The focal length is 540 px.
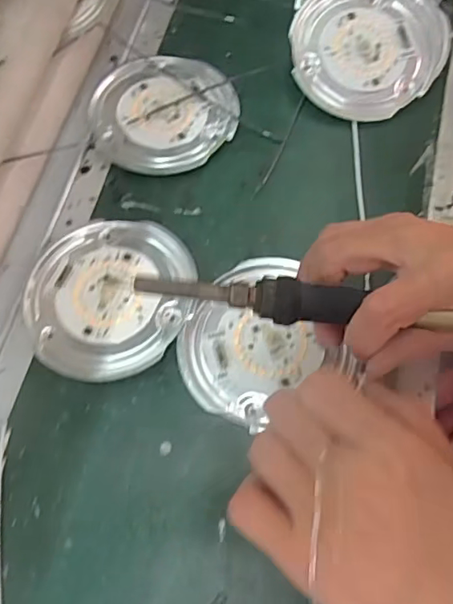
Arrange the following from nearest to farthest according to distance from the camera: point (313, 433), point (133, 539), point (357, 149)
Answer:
point (313, 433) → point (133, 539) → point (357, 149)

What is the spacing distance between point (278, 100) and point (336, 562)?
0.312 metres

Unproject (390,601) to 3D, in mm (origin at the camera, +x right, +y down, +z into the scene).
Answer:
(59, 108, 195)

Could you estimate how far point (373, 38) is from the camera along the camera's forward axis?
39.4 centimetres

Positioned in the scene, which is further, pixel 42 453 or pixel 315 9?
pixel 315 9

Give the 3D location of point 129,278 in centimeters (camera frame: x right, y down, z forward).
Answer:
(-6.1, -1.5, 34.3)

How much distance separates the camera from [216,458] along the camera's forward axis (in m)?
0.308

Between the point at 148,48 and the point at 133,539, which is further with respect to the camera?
the point at 148,48

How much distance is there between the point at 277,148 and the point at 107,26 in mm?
156

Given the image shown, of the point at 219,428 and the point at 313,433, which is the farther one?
the point at 219,428

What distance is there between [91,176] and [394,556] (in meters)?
0.301

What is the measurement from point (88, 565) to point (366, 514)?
16.1 cm

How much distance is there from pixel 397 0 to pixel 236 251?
9.22 inches

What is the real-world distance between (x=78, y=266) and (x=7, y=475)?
0.128 m

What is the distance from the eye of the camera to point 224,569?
0.283 meters

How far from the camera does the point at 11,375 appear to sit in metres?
0.325

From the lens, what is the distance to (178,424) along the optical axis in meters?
0.314

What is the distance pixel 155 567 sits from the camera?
0.283 metres

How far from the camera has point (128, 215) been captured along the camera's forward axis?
36.9 centimetres

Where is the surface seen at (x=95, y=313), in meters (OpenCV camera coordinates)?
(-0.079, 0.007, 0.334)

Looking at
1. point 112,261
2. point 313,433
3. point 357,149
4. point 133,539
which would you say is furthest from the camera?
point 357,149

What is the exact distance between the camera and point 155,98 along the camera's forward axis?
0.399 meters

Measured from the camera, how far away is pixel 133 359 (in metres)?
0.320
